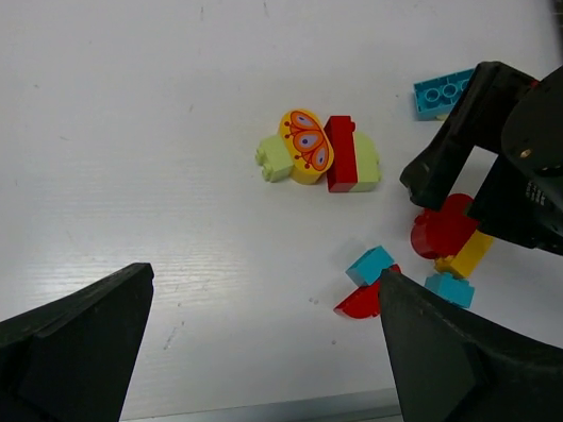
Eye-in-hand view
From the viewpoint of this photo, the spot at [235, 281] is 36.6 cm away.
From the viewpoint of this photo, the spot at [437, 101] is 40.5 cm away.
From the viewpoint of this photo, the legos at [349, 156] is 37.2 cm away.
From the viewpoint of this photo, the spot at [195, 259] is 36.5 cm away.
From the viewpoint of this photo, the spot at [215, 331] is 35.4 cm away.
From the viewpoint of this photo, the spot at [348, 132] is 37.7 cm away.
